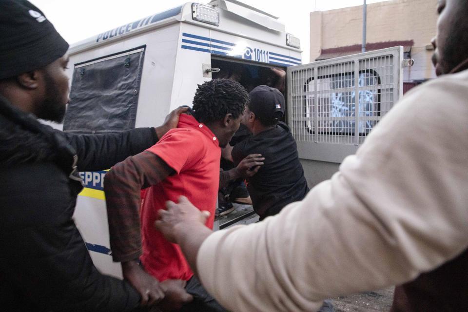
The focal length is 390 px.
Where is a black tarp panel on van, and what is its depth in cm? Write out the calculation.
Location: (105, 93)
Edge pixels: (77, 131), (140, 47)
Apparent size = √((140 − 77)² + (131 − 47)²) = 105 px
Physical size ≈ 63.3 cm
Depth = focal length × physical size ÷ apparent size = 390 × 63.3 ÷ 105 = 235.1 cm
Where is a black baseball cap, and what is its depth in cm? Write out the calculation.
Location: (266, 103)
Edge pixels: (254, 87), (278, 119)
Apparent size = √((278 − 254)² + (119 − 87)²) = 40 px
Physical size ≈ 22.7 cm
Depth = focal length × physical size ÷ apparent size = 390 × 22.7 ÷ 40 = 221.3 cm
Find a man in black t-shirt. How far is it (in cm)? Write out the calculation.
Location: (274, 152)
Edge pixels: (261, 85), (278, 211)
Apparent size = √((278 − 261)² + (211 − 85)²) = 127 px
Physical size ≈ 73.2 cm
Depth = focal length × physical size ÷ apparent size = 390 × 73.2 ÷ 127 = 224.8 cm
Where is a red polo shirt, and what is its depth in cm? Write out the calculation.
Location: (187, 183)
Edge pixels: (158, 279), (199, 123)
Apparent size = √((199 − 158)² + (279 − 123)²) = 161 px
Physical size ≈ 62.1 cm
Depth = focal length × physical size ÷ apparent size = 390 × 62.1 ÷ 161 = 150.4 cm
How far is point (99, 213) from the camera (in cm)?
207.1
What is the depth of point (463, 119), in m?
0.81
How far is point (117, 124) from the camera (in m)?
2.24
